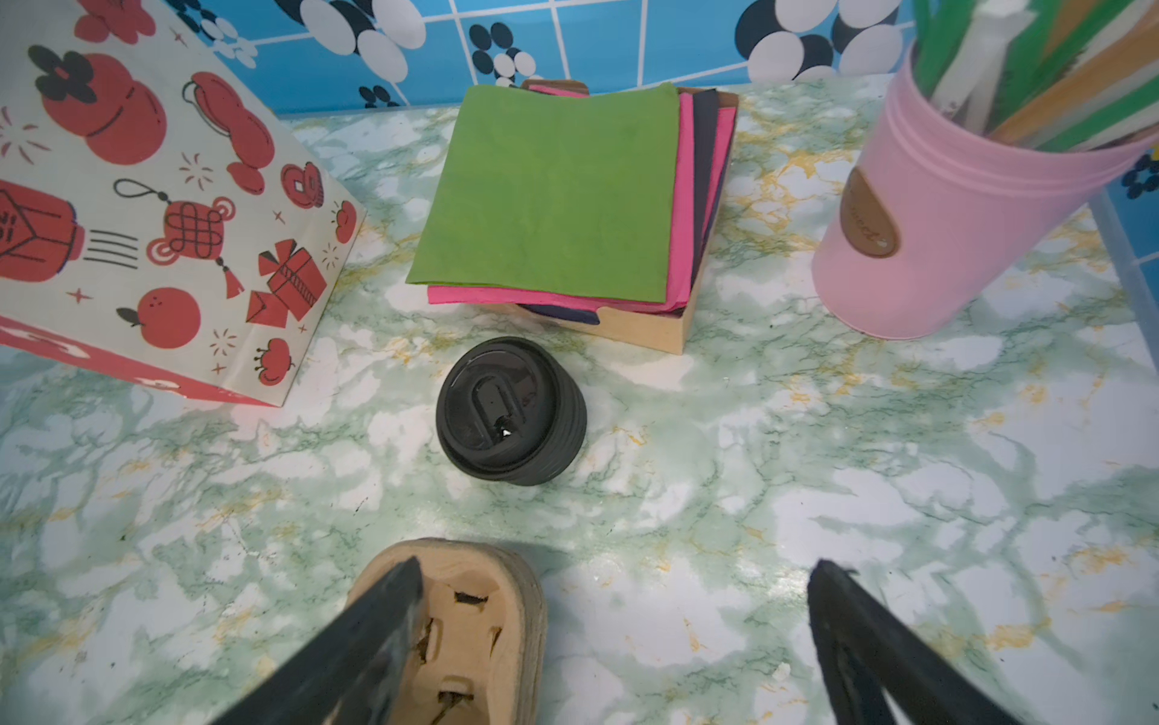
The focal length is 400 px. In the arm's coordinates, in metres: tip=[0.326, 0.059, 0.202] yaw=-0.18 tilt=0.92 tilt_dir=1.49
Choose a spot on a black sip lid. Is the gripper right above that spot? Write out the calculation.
Black sip lid: at (509, 411)
Where the gripper would land: (646, 566)
Offset right in the image ~ -0.078 m
Offset up in the image ~ 0.081 m
Image right, in the arm's axes = (cos(yaw), sin(yaw)) = (cos(-0.18), sin(-0.18)) = (0.984, -0.179)
Image up, in the arm's axes = (-sin(yaw), cos(yaw)) = (0.179, 0.984)
Move = offset right * image right + offset up * image up = -0.078 * (0.984, -0.179) + 0.081 * (0.179, 0.984) = (-0.062, 0.094) m
Target = tip + move = (0.326, 0.059) + (-0.062, 0.094) = (0.264, 0.153) m
Length of the move = sqrt((-0.062)**2 + 0.094**2) = 0.113 m
Lined up (within 0.02 m)? 0.113 >= 0.02, so no
